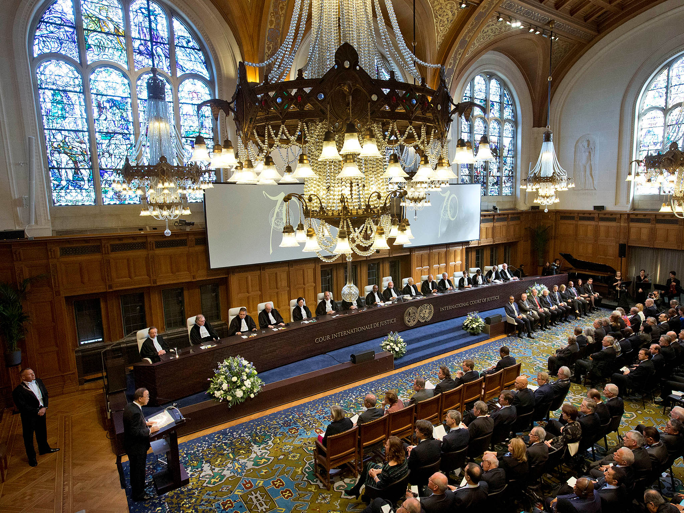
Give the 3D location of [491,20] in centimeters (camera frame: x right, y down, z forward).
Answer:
(457, -720, 1251)

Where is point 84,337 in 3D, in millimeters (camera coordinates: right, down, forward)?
(-5891, 1844, 9367)

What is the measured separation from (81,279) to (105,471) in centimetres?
449

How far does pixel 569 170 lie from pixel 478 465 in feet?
49.3

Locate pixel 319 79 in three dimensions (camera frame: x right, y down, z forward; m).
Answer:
(-0.19, -1.49, 3.46)

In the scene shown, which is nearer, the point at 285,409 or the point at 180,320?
the point at 285,409

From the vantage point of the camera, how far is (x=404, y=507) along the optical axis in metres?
3.56

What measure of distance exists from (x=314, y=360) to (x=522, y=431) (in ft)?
13.8

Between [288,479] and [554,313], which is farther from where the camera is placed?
[554,313]

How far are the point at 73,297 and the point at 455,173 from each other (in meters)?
11.9

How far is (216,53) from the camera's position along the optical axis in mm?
10320

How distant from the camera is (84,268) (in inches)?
346

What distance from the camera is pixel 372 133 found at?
135 inches

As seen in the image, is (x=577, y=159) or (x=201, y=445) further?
(x=577, y=159)

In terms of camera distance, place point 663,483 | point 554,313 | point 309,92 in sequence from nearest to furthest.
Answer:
point 309,92
point 663,483
point 554,313

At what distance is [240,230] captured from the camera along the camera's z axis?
1052 cm

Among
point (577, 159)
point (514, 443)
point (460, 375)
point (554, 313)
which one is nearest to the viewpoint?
point (514, 443)

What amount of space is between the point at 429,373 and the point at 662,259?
35.0ft

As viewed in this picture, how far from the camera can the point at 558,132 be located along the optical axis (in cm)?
1633

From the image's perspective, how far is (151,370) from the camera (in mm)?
6844

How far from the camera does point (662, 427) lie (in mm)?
6508

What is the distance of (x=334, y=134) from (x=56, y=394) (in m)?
8.71

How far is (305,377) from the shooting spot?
7.68 metres
